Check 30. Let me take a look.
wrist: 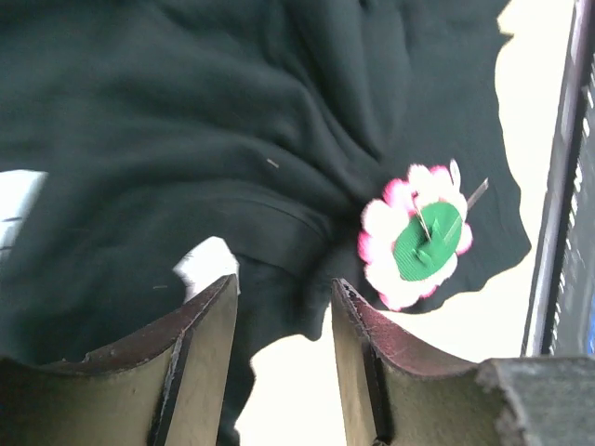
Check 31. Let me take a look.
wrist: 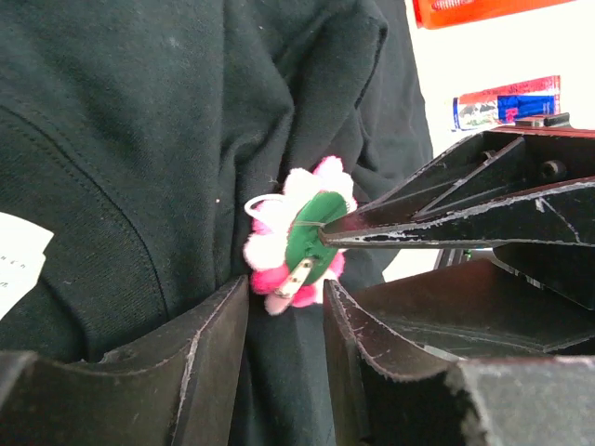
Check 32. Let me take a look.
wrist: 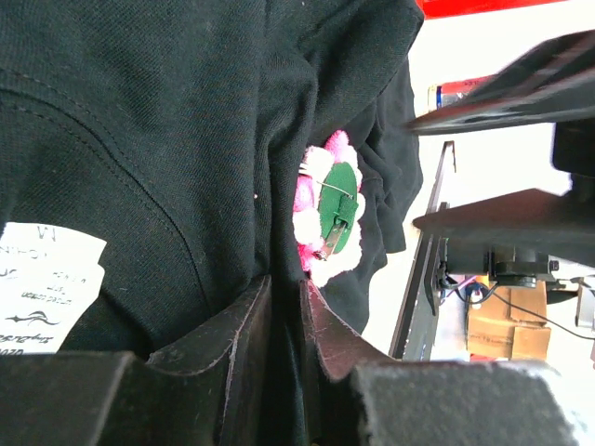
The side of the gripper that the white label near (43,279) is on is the left.
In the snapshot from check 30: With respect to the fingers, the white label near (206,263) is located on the left.
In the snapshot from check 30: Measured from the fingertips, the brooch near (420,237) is 65 millimetres away.
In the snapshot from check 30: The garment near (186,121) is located 74 millimetres from the end effector's fingertips.
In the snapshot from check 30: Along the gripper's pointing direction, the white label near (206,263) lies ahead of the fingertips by 15 millimetres.
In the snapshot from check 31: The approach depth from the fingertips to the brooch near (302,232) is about 16 millimetres.
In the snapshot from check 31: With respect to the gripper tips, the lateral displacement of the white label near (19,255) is 63 millimetres to the left.
